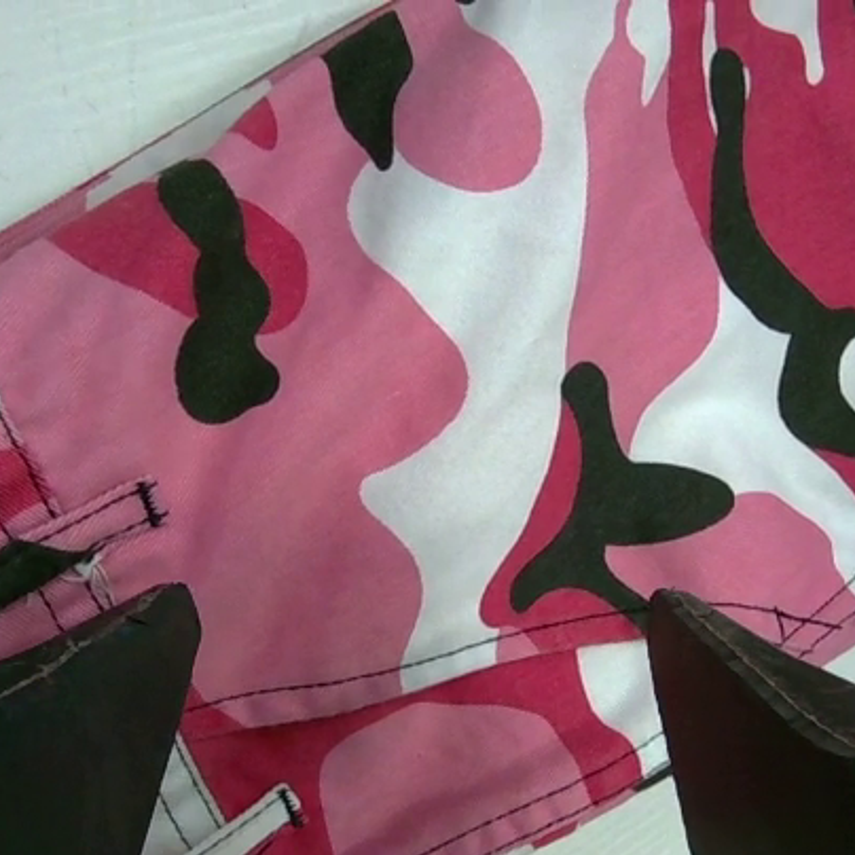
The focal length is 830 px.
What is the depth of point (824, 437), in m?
0.243
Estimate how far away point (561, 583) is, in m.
0.205
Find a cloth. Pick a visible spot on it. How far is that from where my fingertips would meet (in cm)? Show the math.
Where the fingertips would meet: at (417, 609), depth ≈ 14.9 cm
Cloth: at (521, 318), depth ≈ 18.8 cm
Ahead = object depth − fingertip depth = 18.8 − 14.9 = 3.9 cm
Right of the fingertips ≈ 2.2 cm
Down from the fingertips ≈ -6.1 cm
Distance = √(ahead² + right² + down²) = √(3.9² + 2.2² + (-6.1)²) = 7.6 cm
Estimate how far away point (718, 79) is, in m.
0.214
